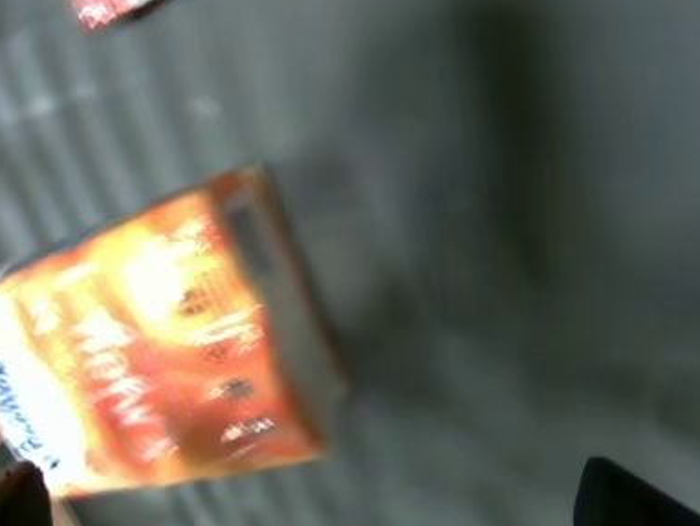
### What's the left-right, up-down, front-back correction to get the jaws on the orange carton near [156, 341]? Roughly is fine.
left 27 millimeters; up 15 millimeters; forward 21 millimeters

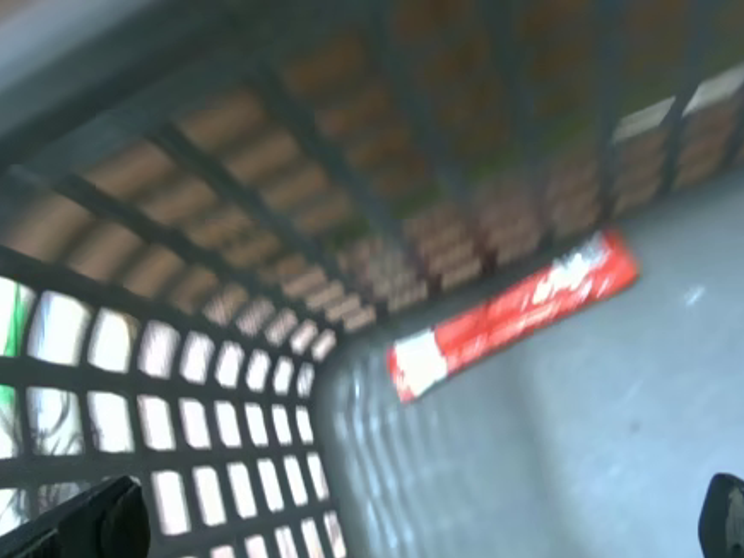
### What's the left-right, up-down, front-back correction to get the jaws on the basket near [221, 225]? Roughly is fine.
left 73 millimeters; up 11 millimeters; forward 124 millimeters

